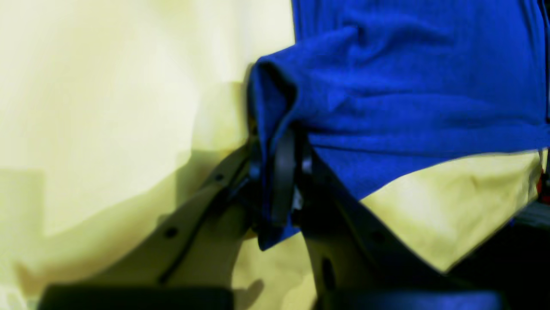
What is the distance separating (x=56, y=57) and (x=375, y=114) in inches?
6.07

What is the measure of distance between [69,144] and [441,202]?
283mm

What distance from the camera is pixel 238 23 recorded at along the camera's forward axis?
0.104 metres

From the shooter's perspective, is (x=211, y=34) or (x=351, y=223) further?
(x=211, y=34)

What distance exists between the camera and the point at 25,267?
79mm

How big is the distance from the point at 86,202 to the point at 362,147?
0.141 m

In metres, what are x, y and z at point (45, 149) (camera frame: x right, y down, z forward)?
(-0.079, -0.003, 0.077)

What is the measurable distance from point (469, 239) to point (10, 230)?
1.289ft

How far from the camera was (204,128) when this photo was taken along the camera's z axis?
0.103 metres

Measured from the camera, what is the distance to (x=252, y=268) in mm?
129

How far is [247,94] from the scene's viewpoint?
0.353 ft

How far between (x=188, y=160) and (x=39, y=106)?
0.050 meters

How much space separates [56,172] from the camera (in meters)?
0.079

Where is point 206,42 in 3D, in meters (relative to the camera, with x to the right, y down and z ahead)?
(-0.031, -0.048, 0.098)

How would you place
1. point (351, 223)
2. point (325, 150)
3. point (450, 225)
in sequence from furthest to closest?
1. point (450, 225)
2. point (325, 150)
3. point (351, 223)

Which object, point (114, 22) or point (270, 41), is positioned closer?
point (114, 22)

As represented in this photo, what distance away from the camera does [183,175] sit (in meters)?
0.101

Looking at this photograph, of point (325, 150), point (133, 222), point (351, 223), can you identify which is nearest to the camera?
point (351, 223)

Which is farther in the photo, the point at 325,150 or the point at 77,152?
the point at 325,150

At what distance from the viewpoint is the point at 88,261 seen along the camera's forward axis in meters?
0.089

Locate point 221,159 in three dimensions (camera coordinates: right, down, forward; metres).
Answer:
(-0.027, 0.001, 0.109)

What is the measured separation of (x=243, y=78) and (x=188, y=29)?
0.029m

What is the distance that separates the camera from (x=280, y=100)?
11.1cm
